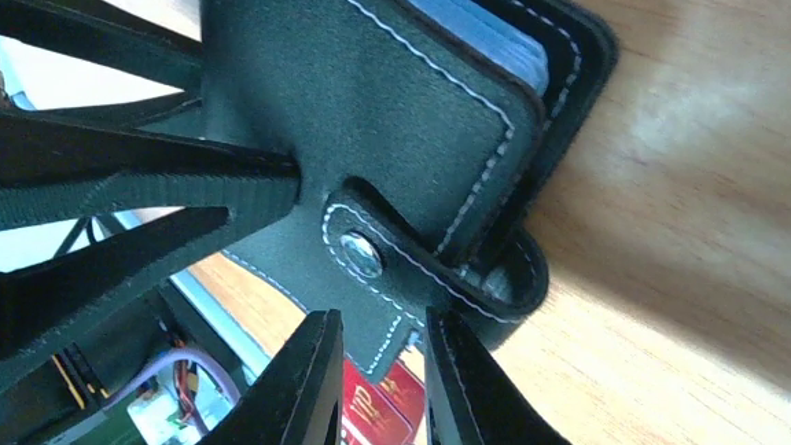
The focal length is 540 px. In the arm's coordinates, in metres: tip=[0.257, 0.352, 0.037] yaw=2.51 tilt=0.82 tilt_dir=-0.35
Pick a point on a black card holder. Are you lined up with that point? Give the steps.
Black card holder: pixel (425, 147)
Spot straight below the gripper: (408, 316)
Gap right in the image: about 0.000 m
Gap up in the image: about 0.039 m
Image right, in the arm's axes = (cos(yaw), sin(yaw)) = (cos(2.51), sin(2.51)) = (-0.807, 0.590)
Image up, in the arm's axes = (-sin(yaw), cos(yaw)) = (-0.590, -0.807)
Move = gap right * image right + gap up * image up = 0.000 * (-0.807, 0.590) + 0.039 * (-0.590, -0.807) = (-0.023, -0.031) m
Goal = tip + move = (0.257, 0.352) + (-0.023, -0.031) = (0.234, 0.321) m
Distance to move = sqrt((-0.023)^2 + (-0.031)^2) = 0.039 m
Lined up (within 0.02 m)? 0.039 >= 0.02, so no
